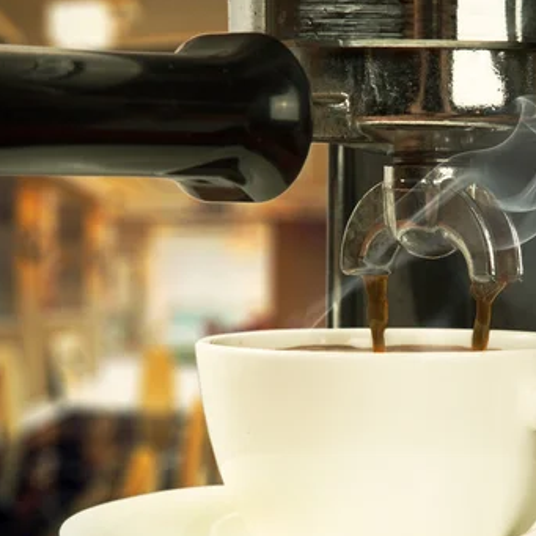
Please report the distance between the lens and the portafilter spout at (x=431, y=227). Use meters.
0.525 meters
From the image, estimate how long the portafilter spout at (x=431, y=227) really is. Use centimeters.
4.0 centimeters
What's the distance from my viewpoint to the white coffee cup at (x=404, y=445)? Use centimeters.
49.5 centimeters
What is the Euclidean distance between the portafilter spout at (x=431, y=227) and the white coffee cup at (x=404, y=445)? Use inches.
2.3 inches
